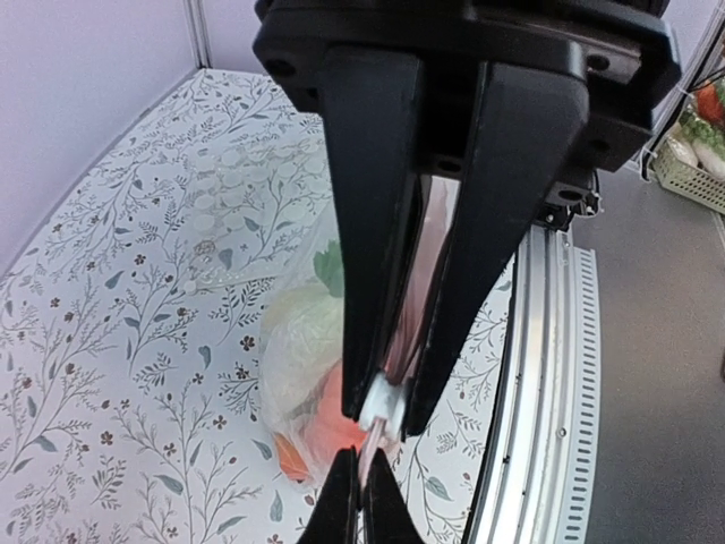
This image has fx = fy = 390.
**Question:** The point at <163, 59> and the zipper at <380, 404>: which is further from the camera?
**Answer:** The point at <163, 59>.

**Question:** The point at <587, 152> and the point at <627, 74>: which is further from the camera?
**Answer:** The point at <587, 152>.

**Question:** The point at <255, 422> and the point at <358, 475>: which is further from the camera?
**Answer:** The point at <255, 422>.

